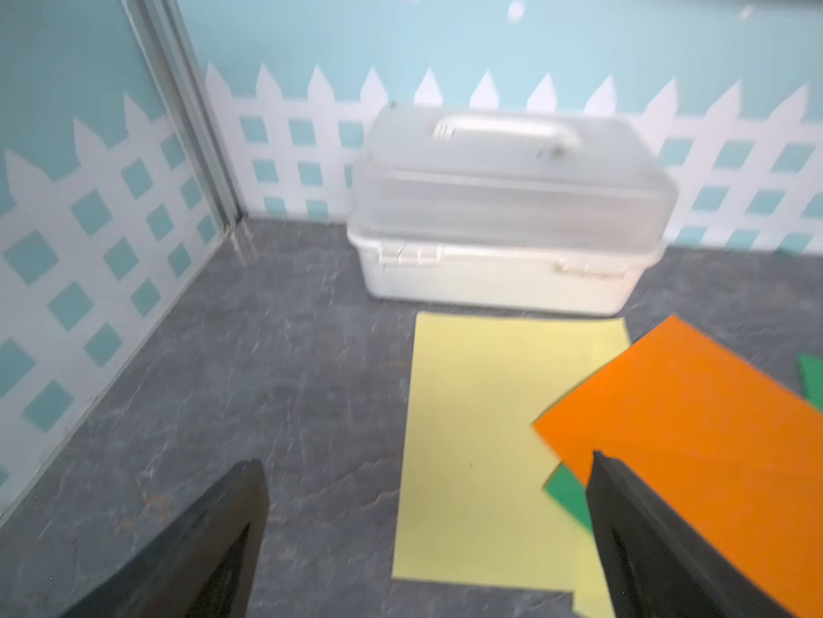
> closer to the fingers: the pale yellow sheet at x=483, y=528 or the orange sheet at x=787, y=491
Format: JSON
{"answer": "pale yellow sheet"}
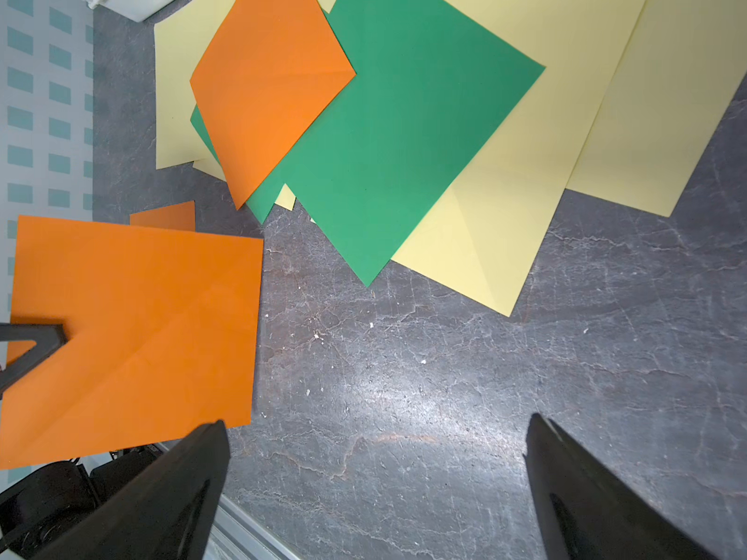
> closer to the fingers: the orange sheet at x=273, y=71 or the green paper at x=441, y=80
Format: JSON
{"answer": "green paper"}
